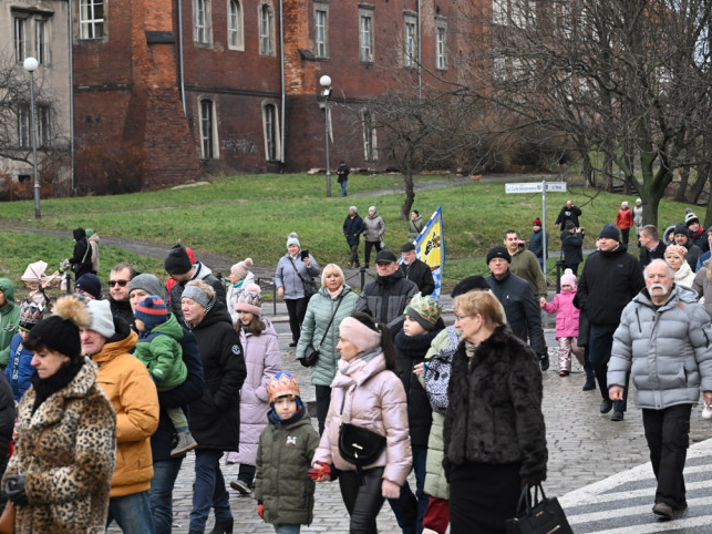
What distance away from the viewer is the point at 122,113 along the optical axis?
60839 mm

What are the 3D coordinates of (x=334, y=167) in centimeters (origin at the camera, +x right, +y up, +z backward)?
(-100, 469, -6851)

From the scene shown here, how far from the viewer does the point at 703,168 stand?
38788mm

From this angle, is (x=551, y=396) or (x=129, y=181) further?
(x=129, y=181)

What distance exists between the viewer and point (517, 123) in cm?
3786

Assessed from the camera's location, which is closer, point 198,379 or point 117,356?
point 117,356

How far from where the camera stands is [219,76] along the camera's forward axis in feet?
212

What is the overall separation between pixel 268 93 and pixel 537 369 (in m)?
61.3

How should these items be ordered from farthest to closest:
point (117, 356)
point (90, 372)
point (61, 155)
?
point (61, 155) > point (117, 356) > point (90, 372)

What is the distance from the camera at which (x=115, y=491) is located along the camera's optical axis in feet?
25.3

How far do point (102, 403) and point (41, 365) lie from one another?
331 mm

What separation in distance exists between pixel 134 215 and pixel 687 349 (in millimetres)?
35666

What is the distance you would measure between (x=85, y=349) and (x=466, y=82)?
3337cm

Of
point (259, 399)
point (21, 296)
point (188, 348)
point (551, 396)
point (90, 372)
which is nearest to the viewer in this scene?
point (90, 372)

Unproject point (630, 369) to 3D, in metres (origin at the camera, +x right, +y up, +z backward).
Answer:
(2.17, -0.81, -11.61)

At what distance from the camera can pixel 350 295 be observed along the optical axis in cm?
1318

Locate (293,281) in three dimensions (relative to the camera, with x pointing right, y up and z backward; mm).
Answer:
(-999, -241, -23282)

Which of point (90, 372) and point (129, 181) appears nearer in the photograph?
point (90, 372)

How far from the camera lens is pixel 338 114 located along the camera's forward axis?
71.0m

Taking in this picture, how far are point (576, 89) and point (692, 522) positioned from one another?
2544cm

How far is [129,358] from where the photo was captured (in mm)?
7803

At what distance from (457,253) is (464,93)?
10.5 metres

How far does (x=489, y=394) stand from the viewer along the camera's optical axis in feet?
25.6
